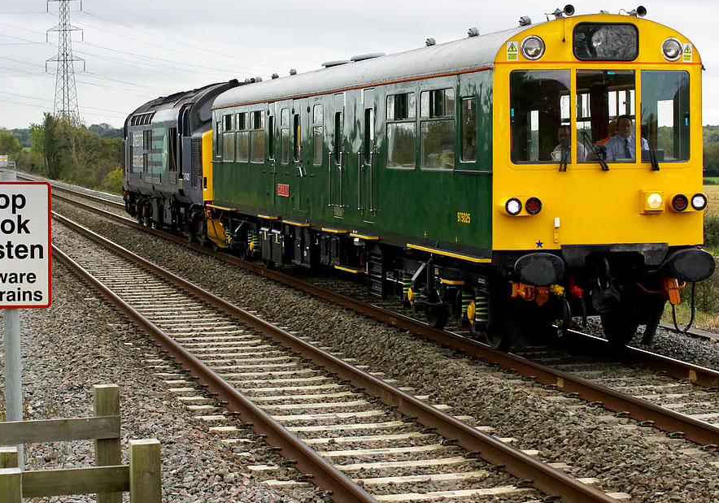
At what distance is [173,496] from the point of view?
728 centimetres

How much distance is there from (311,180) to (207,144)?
758 centimetres

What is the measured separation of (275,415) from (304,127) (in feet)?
29.8

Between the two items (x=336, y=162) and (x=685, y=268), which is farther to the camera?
(x=336, y=162)

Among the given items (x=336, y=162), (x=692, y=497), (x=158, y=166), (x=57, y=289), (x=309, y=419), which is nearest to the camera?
(x=692, y=497)

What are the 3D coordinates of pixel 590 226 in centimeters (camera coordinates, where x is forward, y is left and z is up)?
(1135, -237, 26)

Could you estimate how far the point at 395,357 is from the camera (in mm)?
12224

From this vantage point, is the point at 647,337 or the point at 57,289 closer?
the point at 647,337

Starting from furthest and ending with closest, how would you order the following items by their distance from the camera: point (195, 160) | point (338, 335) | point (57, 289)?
1. point (195, 160)
2. point (57, 289)
3. point (338, 335)

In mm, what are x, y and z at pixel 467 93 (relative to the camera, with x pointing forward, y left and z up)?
(11697, -1136, 1663)

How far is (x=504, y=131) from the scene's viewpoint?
436 inches

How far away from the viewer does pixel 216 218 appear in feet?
82.3

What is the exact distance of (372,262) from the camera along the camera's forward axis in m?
15.8

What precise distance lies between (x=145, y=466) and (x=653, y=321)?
8986 mm

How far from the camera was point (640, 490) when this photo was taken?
7195 mm

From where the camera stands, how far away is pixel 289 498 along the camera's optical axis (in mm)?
7170

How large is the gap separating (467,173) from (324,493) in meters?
5.22

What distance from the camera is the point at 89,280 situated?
20470mm

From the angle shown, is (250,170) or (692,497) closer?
(692,497)

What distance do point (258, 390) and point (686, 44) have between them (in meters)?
5.68

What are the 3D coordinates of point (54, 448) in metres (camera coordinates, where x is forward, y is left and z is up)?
(8.60, 2.33, -1.51)

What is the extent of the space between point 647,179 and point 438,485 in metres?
5.21

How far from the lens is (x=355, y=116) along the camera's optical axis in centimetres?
1554
